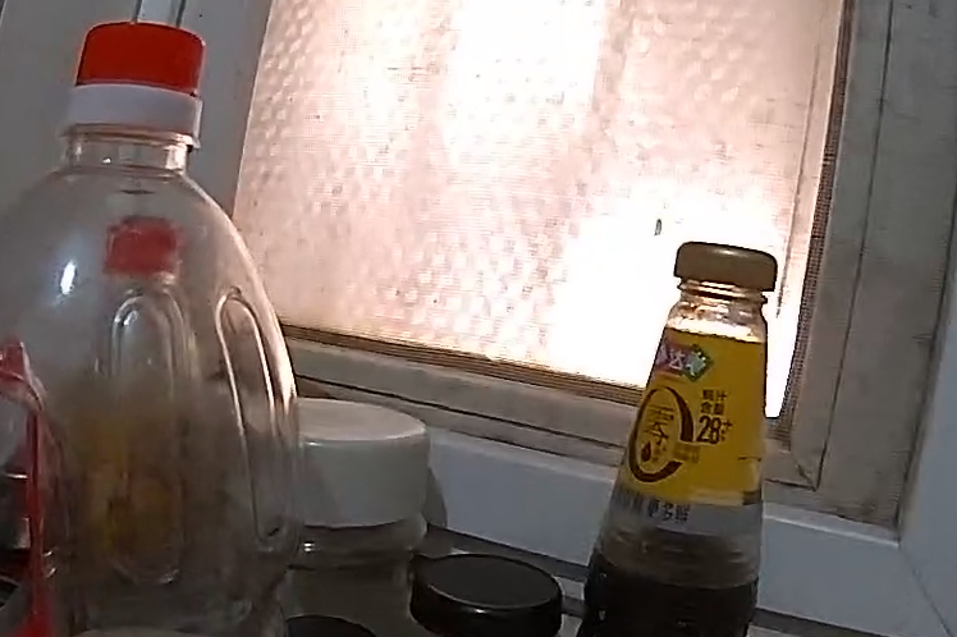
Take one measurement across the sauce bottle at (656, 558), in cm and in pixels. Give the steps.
Actual size ~ 5.4 cm
Edges: (593, 546), (759, 578)
Size in the image = sqrt((759 - 593)**2 + (578 - 546)**2) = 169 px
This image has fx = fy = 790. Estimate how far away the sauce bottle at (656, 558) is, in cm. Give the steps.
Distance = focal length * actual size / size in the image = 790 * 5.4 / 169 = 25.2 cm
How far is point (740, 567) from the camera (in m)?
0.238
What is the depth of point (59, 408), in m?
0.137
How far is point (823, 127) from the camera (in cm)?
28.3
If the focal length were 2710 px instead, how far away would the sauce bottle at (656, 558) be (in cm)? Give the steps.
Distance = focal length * actual size / size in the image = 2710 * 5.4 / 169 = 86.6 cm
